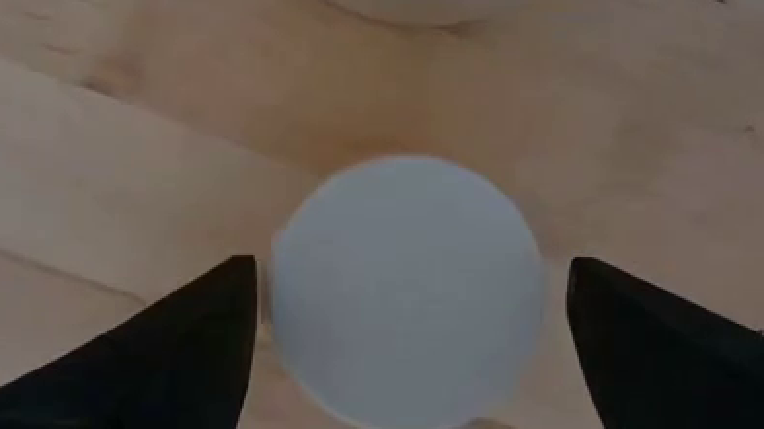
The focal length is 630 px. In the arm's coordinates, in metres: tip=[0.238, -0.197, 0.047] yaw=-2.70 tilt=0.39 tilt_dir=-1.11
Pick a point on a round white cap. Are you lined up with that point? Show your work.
Round white cap: at (406, 293)
Going straight down, the gripper lands at: (427, 292)
Offset right in the image ~ -0.004 m
Offset up in the image ~ 0.001 m
Image right, in the arm's axes = (cos(yaw), sin(yaw)) = (cos(-2.70), sin(-2.70)) = (-0.904, -0.427)
Image up, in the arm's axes = (-sin(yaw), cos(yaw)) = (0.427, -0.904)
Move = offset right * image right + offset up * image up = -0.004 * (-0.904, -0.427) + 0.001 * (0.427, -0.904) = (0.004, 0.001) m
Target = tip + move = (0.238, -0.197) + (0.004, 0.001) = (0.242, -0.196) m
Distance to move = sqrt(0.004**2 + 0.001**2) = 0.004 m
Lined up (within 0.02 m)? 0.004 < 0.02, so yes
